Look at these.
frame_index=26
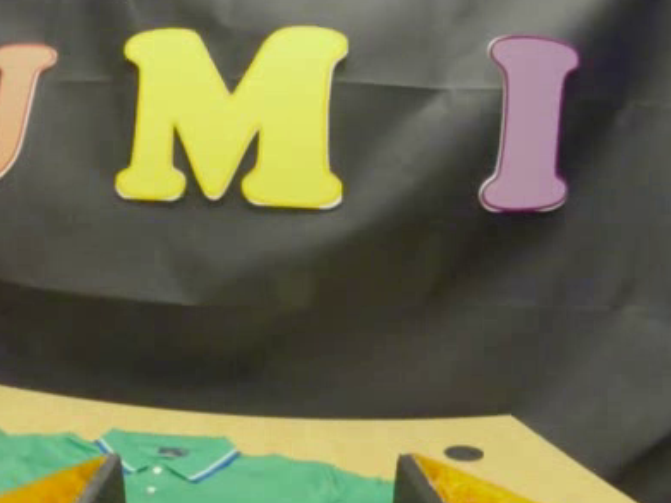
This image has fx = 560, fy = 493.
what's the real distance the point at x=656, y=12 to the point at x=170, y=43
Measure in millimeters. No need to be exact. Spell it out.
eight hundred sixty millimetres
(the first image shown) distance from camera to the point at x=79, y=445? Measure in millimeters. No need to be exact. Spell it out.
five hundred eighty-five millimetres
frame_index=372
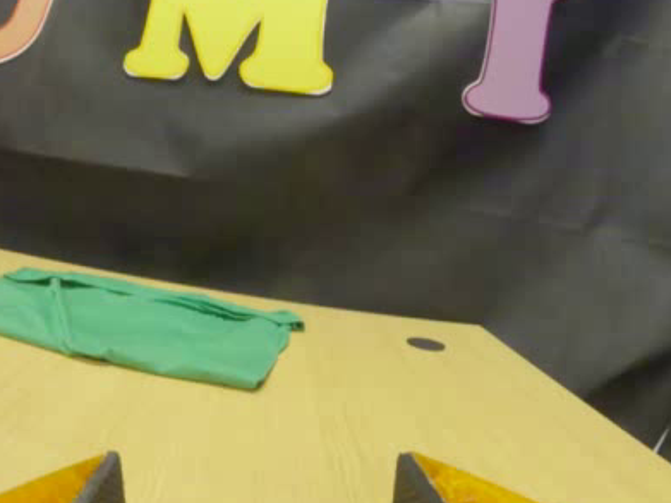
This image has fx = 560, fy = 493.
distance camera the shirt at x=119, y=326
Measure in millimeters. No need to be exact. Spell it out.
five hundred sixty millimetres
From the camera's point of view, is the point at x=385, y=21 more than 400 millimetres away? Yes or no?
yes
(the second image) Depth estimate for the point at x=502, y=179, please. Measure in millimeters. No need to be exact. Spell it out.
eight hundred fifty-seven millimetres
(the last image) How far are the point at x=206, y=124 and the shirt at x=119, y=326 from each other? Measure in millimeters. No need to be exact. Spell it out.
four hundred eight millimetres
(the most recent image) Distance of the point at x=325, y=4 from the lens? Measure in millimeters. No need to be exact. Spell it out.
seven hundred ninety-four millimetres
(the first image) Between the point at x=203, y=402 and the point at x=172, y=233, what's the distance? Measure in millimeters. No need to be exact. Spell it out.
three hundred twelve millimetres
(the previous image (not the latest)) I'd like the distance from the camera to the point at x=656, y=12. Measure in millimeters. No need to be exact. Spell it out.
seven hundred eighty-two millimetres
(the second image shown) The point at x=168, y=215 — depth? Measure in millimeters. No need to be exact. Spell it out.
eight hundred forty-four millimetres
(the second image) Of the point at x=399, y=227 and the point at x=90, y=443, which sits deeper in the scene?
the point at x=399, y=227
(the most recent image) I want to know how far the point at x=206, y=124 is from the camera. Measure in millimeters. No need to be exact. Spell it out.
eight hundred eleven millimetres
